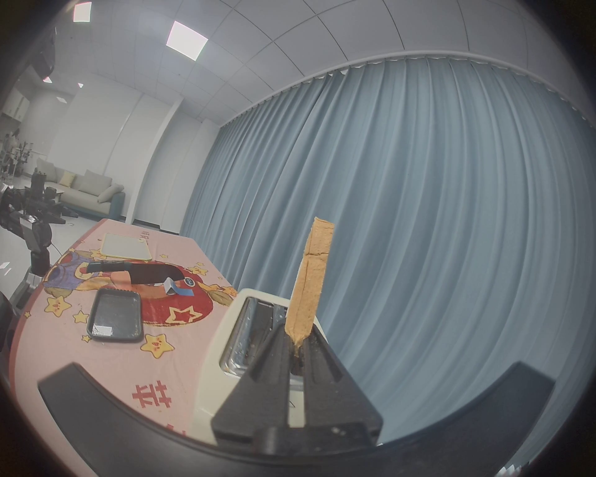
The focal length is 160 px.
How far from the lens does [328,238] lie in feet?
0.294

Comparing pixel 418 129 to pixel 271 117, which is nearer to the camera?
pixel 418 129

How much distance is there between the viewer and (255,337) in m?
0.151

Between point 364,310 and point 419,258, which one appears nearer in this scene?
point 419,258

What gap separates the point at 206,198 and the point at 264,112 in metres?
1.657

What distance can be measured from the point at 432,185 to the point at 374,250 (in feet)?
1.462

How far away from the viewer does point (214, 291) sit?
0.480m

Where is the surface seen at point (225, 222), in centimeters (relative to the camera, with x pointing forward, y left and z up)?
(176.5, 83.5, 17.3)

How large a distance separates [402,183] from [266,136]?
5.222 ft

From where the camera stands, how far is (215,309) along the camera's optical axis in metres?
0.396

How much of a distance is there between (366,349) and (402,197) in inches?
31.15

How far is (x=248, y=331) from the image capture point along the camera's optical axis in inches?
6.19

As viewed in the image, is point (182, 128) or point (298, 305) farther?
point (182, 128)

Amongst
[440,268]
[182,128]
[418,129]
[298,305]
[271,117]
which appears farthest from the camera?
[182,128]

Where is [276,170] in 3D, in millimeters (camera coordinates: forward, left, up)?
(1359, 189, 602)

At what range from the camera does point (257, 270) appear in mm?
1233

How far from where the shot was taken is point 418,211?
25.73 inches

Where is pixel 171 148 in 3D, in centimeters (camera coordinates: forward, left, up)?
(274.9, 283.1, 201.5)

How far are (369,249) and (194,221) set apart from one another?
2.964 metres

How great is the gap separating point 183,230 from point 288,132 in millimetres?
3008

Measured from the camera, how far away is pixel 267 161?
150.7 centimetres

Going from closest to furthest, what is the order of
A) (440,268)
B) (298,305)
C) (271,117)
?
(298,305) → (440,268) → (271,117)

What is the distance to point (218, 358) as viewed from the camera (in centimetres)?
10.6
